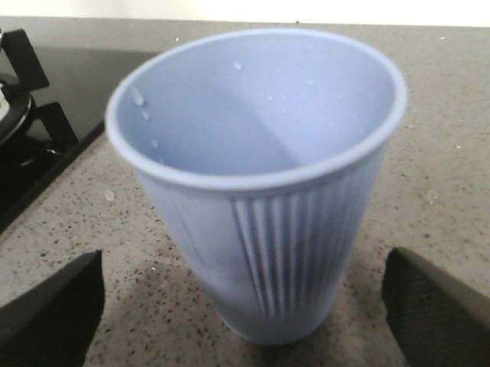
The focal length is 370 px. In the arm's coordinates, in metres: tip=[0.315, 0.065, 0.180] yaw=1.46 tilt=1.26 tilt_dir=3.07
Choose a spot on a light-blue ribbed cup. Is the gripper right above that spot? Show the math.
Light-blue ribbed cup: at (253, 134)
Spot straight below the gripper: (250, 280)
Error right in the picture ≈ 0.005 m
Error up in the picture ≈ 0.059 m
Picture right, in the arm's axes = (cos(yaw), sin(yaw)) = (cos(1.46), sin(1.46)) = (0.111, 0.994)
Picture up, in the arm's axes = (-sin(yaw), cos(yaw)) = (-0.994, 0.111)
Move = error right × picture right + error up × picture up = 0.005 × (0.111, 0.994) + 0.059 × (-0.994, 0.111) = (-0.058, 0.012) m
New position = tip + move = (0.315, 0.065) + (-0.058, 0.012) = (0.257, 0.077) m
Distance to move = √((-0.058)² + 0.012²) = 0.059 m
Lined up (within 0.02 m)? 0.059 ≥ 0.02, so no
